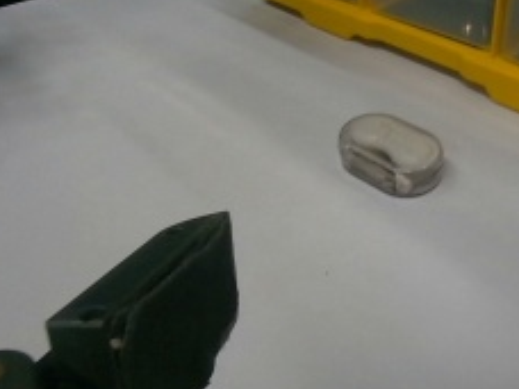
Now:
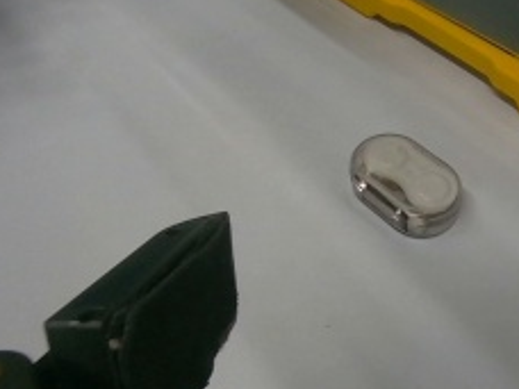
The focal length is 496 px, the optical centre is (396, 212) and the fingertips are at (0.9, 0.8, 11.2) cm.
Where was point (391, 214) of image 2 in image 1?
[379, 175]
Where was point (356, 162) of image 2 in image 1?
[343, 138]
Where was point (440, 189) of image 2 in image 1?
[423, 151]
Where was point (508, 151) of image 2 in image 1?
[483, 127]
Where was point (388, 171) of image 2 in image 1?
[373, 142]
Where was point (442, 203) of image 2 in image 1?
[427, 161]
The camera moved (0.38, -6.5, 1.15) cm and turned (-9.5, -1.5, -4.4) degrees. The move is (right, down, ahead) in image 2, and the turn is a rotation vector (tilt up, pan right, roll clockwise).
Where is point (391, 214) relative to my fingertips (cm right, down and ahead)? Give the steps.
Match in image 1: (379, 175)
Lens distortion: small
Corrected for the turn = (379, 175) rotated by (9.5, 1.5, 4.4) degrees = (398, 90)
Parallax in y = 90 − 214 = -124 px
Pixels from centre = 90 − 212 = -122 px
Depth = (focal length × move down − pixels from centre × move ahead) / parallax = (496 × (-6.5) − (-122) × 1.15) / (-124) = (-3224 − (-140.3)) / (-124) = -3083.7 / (-124) = 24.9 cm
Right of the camera = (x − centre x) × depth / focal length = (391 − 396) × 24.9 / 496 = -0.3 cm
Down from the camera = (y − centre y) × depth / focal length = (214 − 212) × 24.9 / 496 = 0.1 cm
Offset = (right, down, depth) − fingertips = (-0.3, 0.1, 24.9) − (0.9, 0.8, 11.2) = (-1.2, -0.7, 13.7) cm
If I closed now, would that point be between the fingertips? no
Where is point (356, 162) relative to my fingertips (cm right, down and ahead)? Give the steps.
Match in image 1: (343, 138)
Lens distortion: small
Corrected for the turn = (343, 138) rotated by (9.5, 1.5, 4.4) degrees = (364, 48)
Parallax in y = 48 − 162 = -114 px
Pixels from centre = 48 − 212 = -164 px
Depth = (focal length × move down − pixels from centre × move ahead) / parallax = (496 × (-6.5) − (-164) × 1.15) / (-114) = (-3224 − (-188.6)) / (-114) = -3035.4 / (-114) = 26.6 cm
Right of the camera = (x − centre x) × depth / focal length = (356 − 396) × 26.6 / 496 = -2.1 cm
Down from the camera = (y − centre y) × depth / focal length = (162 − 212) × 26.6 / 496 = -2.7 cm
Offset = (right, down, depth) − fingertips = (-2.1, -2.7, 26.6) − (0.9, 0.8, 11.2) = (-3.0, -3.5, 15.4) cm
If I closed now, would that point be between the fingertips? no
